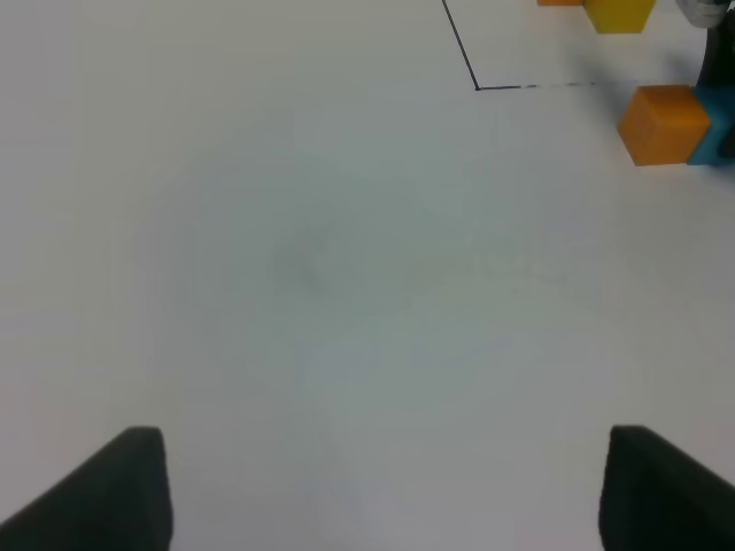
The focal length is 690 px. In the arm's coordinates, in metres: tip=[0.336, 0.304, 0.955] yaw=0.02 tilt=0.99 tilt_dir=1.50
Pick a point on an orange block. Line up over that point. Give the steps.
Orange block: at (662, 125)
Where the gripper would land: below the image
Offset right in the image ≈ 0.217 m
Offset up in the image ≈ 0.298 m
Image right, in the arm's axes = (cos(yaw), sin(yaw)) = (cos(0.02), sin(0.02)) = (1.000, 0.020)
Image up, in the arm's axes = (-sin(yaw), cos(yaw)) = (-0.020, 1.000)
Move = offset right × image right + offset up × image up = 0.217 × (1.000, 0.020) + 0.298 × (-0.020, 1.000) = (0.211, 0.302) m
New position = tip + move = (0.336, 0.304) + (0.211, 0.302) = (0.547, 0.606) m
Distance to move = √(0.211² + 0.302²) = 0.368 m
Lined up before the move (within 0.02 m)? 0.368 ≥ 0.02, so no
